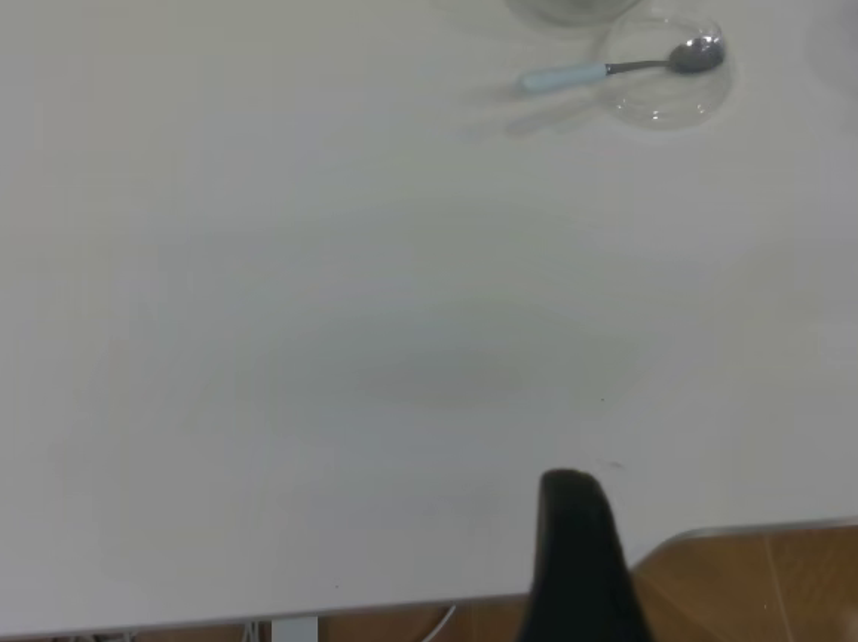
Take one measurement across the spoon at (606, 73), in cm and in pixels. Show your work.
Real span ≈ 13.0 cm
Edges: (525, 91), (725, 49)
Apparent span = √((725 − 525)² + (91 − 49)²) = 204 px
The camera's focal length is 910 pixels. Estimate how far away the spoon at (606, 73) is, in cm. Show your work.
Distance from the camera = focal length × real span / apparent span = 910 × 13.0 / 204 = 58.0 cm
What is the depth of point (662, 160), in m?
0.553
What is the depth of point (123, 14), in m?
0.622
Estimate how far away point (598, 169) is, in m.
0.552
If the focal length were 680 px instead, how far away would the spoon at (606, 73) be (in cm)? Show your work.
Distance from the camera = focal length × real span / apparent span = 680 × 13.0 / 204 = 43.3 cm
